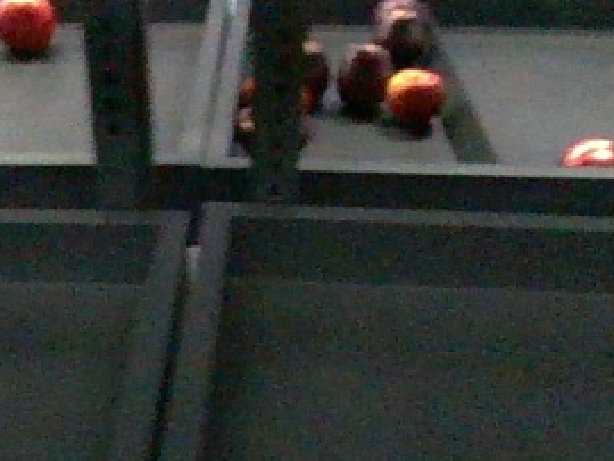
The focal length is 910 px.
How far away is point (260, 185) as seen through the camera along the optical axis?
854mm

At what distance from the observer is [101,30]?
30.74 inches

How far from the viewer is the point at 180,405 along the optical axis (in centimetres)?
60.9

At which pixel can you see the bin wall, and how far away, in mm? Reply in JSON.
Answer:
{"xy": [146, 418], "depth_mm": 591}

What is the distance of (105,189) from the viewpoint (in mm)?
845

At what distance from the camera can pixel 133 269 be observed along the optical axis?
837mm

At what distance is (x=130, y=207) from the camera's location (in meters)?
0.854

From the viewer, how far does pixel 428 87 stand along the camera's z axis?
111.9 cm

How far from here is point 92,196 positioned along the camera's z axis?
85.9 cm
